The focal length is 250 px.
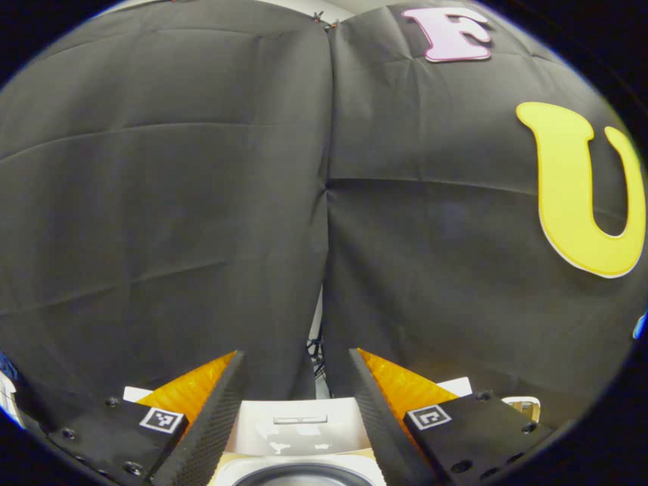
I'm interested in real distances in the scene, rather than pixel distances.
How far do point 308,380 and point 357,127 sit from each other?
36.10 inches

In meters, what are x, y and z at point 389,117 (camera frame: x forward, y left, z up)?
(0.478, -0.160, 0.331)

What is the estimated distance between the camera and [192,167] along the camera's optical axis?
443mm

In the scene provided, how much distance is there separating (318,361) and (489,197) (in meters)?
0.800

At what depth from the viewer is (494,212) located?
1.195ft

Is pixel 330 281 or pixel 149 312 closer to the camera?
pixel 149 312

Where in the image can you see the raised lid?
(296, 432)

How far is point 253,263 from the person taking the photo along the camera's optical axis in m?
0.564

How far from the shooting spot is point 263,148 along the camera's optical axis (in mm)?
524

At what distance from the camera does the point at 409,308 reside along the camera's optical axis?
0.532 m

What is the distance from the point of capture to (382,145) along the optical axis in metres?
0.511

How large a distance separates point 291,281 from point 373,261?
0.729ft

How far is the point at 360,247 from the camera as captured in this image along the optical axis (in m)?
0.605

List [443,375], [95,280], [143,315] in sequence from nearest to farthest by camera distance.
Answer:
[95,280] → [143,315] → [443,375]

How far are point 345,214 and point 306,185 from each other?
13.1cm

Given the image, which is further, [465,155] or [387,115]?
[387,115]

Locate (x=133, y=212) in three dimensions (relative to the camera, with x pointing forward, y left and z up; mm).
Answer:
(381, 389, 78)

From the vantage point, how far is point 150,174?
1.279 ft
